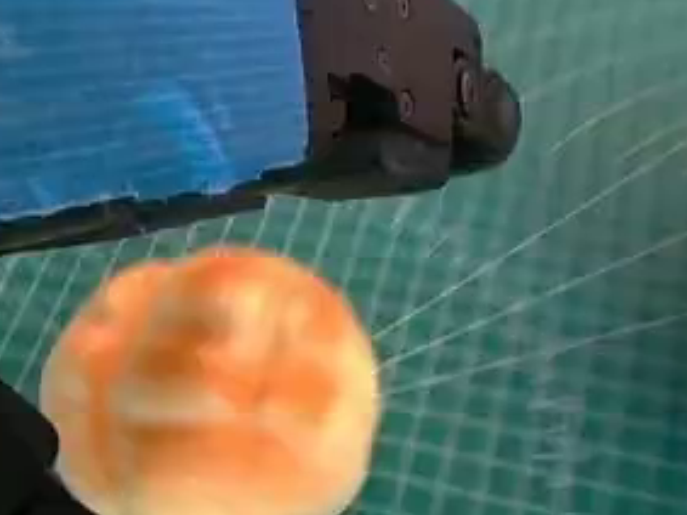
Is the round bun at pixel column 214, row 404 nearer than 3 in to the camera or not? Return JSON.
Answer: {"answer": false}
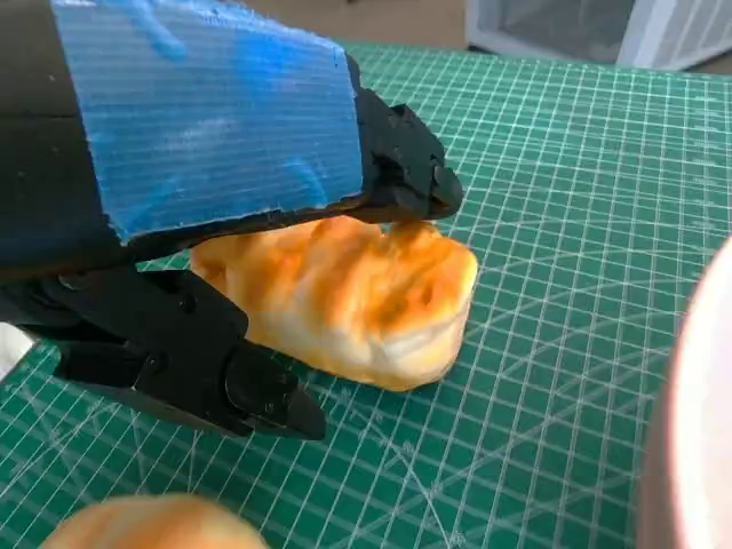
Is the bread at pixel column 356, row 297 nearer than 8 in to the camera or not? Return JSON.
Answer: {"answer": true}
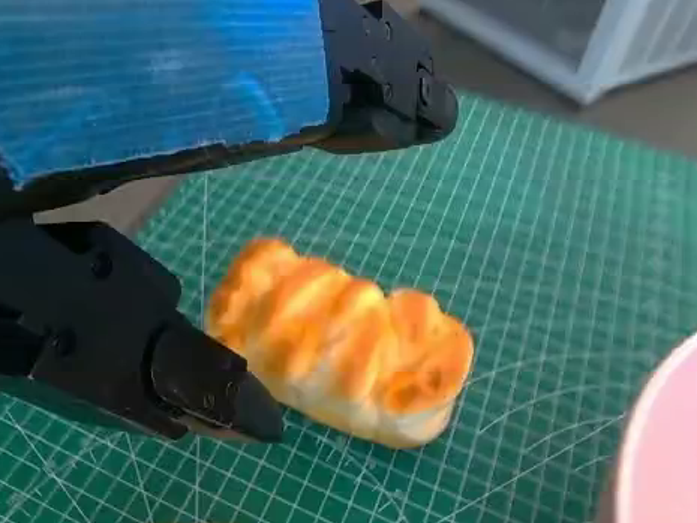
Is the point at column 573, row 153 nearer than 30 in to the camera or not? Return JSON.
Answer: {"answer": true}
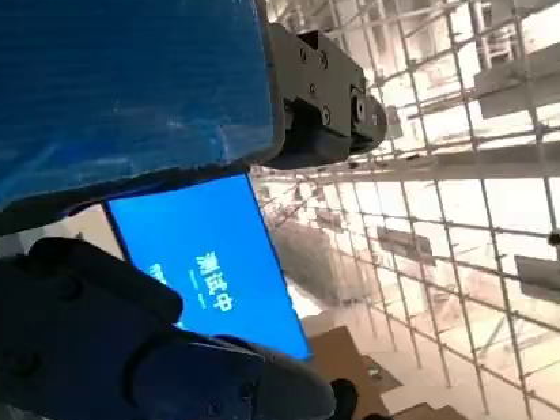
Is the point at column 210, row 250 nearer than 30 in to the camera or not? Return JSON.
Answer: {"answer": false}
